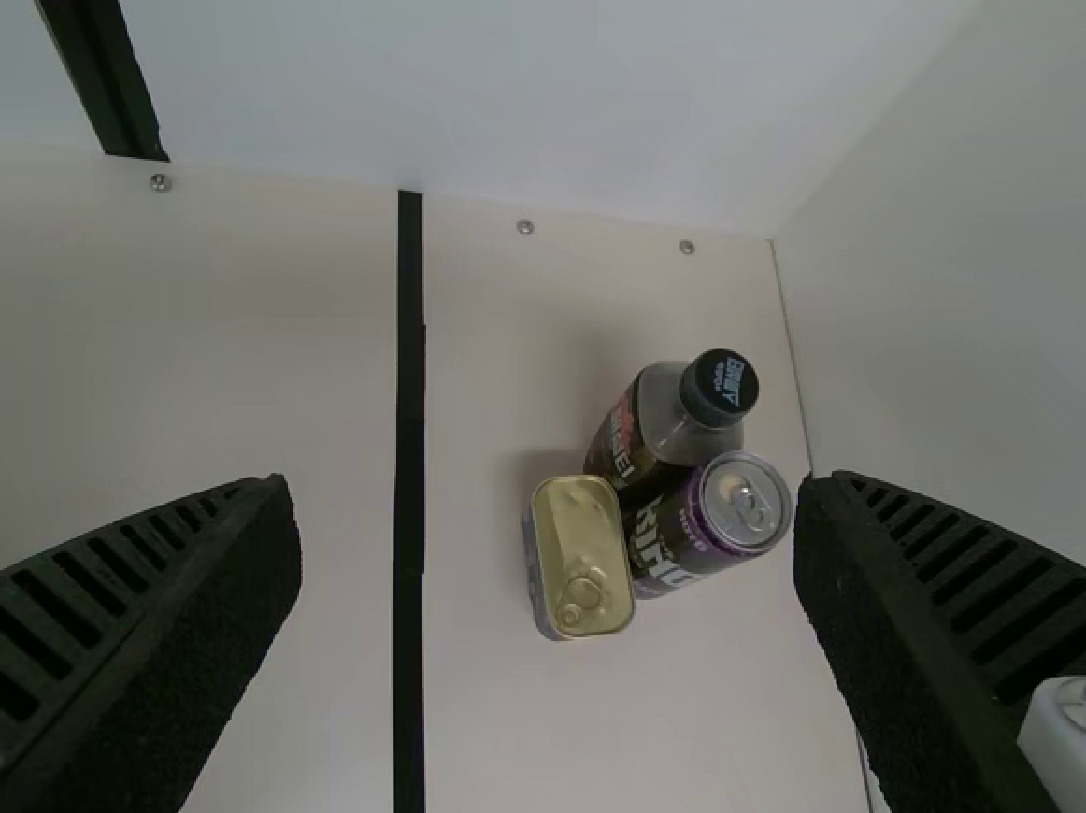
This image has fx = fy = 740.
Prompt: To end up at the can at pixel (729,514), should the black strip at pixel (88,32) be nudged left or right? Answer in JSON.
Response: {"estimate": "right"}

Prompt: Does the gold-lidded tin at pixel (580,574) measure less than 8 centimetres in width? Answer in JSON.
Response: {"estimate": true}

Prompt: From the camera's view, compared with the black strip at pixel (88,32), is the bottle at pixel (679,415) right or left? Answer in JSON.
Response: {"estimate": "right"}

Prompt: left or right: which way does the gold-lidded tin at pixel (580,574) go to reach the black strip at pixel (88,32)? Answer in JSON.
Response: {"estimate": "left"}

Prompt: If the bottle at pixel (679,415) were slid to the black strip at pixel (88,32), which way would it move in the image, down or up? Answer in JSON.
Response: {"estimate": "up"}

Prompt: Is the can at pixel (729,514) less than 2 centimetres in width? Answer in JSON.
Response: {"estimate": false}

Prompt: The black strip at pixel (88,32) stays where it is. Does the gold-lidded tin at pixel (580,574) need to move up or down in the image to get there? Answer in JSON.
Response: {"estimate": "up"}

